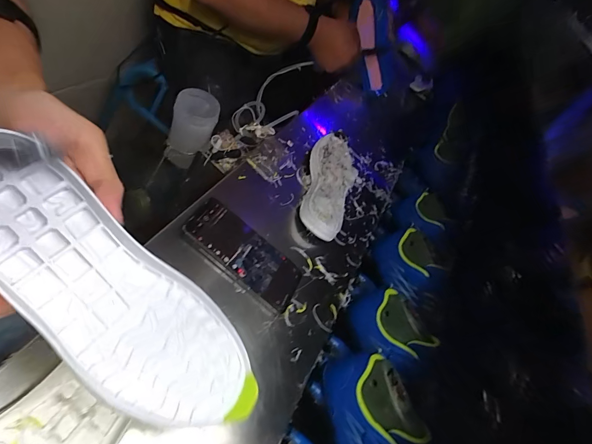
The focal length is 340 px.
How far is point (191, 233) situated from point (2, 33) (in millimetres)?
245

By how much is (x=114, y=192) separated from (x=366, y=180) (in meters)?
0.55

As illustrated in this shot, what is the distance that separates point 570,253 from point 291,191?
23.42 inches

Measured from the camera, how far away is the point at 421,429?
38.4cm

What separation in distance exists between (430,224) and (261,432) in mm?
492

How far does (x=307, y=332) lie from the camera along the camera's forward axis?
0.43 meters

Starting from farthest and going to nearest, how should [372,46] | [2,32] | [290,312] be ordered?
1. [372,46]
2. [290,312]
3. [2,32]

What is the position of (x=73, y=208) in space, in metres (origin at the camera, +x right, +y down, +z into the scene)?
(-0.139, -0.008, 0.199)

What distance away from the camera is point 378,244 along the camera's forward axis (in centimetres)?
65.0

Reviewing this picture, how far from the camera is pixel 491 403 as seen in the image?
0.62 metres

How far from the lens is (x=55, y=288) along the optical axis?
7.20 inches

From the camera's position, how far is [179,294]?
237mm

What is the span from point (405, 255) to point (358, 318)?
0.15m

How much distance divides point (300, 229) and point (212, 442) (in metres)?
0.30

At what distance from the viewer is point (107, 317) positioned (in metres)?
0.20

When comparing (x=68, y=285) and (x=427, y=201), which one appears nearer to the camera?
(x=68, y=285)

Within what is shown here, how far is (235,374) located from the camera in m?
0.25

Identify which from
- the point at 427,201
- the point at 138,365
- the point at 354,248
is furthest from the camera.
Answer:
the point at 427,201

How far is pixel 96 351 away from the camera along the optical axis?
7.60 inches

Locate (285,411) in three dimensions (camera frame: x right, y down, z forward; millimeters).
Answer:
(-12, 202, 365)

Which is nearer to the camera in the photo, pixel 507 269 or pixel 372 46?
pixel 372 46

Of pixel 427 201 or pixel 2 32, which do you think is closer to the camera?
pixel 2 32

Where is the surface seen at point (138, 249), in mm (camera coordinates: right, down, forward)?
(-102, 18, 210)
